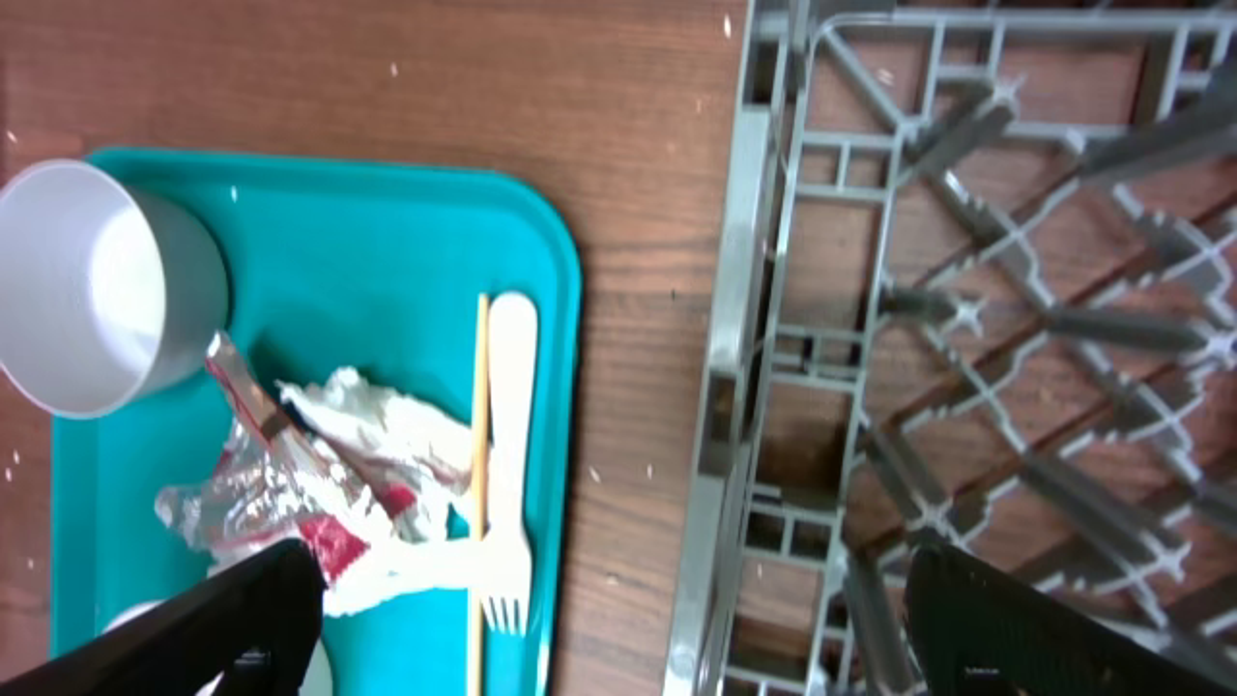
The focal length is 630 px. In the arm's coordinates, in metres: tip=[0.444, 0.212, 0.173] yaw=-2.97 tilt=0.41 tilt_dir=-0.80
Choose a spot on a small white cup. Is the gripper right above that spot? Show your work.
Small white cup: at (113, 277)
Where the gripper would land: (681, 452)
Offset right in the image ~ -0.325 m
Offset up in the image ~ 0.048 m
Image right, in the arm's axes = (cos(yaw), sin(yaw)) = (cos(-2.97), sin(-2.97)) = (-0.985, -0.171)
Image up, in the arm's axes = (-sin(yaw), cos(yaw)) = (0.171, -0.985)
Move = offset right * image right + offset up * image up = -0.325 * (-0.985, -0.171) + 0.048 * (0.171, -0.985) = (0.328, 0.008) m
Goal = tip + move = (0.444, 0.212) + (0.328, 0.008) = (0.772, 0.220) m
Length of the move = sqrt(0.328**2 + 0.008**2) = 0.328 m
Lined up (within 0.02 m)? 0.328 >= 0.02, so no
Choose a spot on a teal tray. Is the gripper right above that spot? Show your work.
Teal tray: at (368, 248)
Where the gripper would land: (681, 452)
Offset right in the image ~ -0.166 m
Offset up in the image ~ 0.062 m
Image right, in the arm's axes = (cos(yaw), sin(yaw)) = (cos(-2.97), sin(-2.97)) = (-0.985, -0.171)
Image up, in the arm's axes = (-sin(yaw), cos(yaw)) = (0.171, -0.985)
Move = offset right * image right + offset up * image up = -0.166 * (-0.985, -0.171) + 0.062 * (0.171, -0.985) = (0.174, -0.033) m
Goal = tip + move = (0.444, 0.212) + (0.174, -0.033) = (0.618, 0.179) m
Length of the move = sqrt(0.174**2 + (-0.033)**2) = 0.177 m
Lined up (within 0.02 m)? 0.177 >= 0.02, so no
